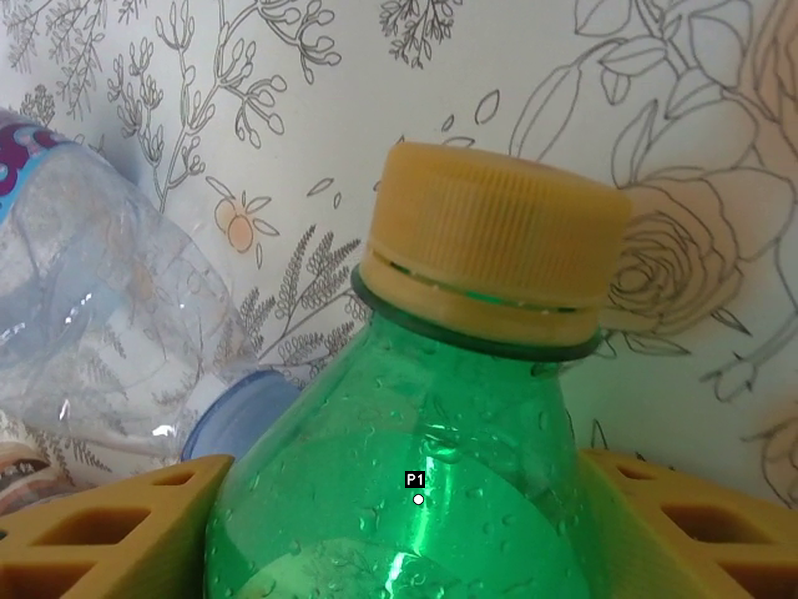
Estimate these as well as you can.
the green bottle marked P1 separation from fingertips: 4 cm
